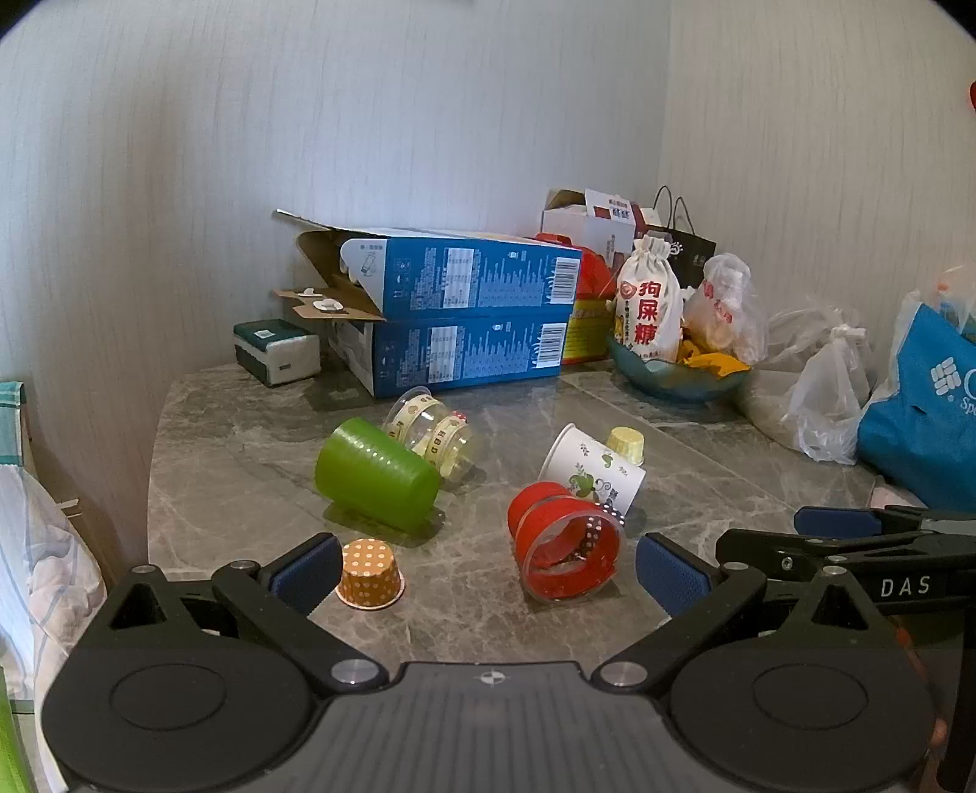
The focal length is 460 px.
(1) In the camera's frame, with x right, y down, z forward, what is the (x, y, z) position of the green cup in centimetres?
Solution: (-8.5, 3.8, 33.8)
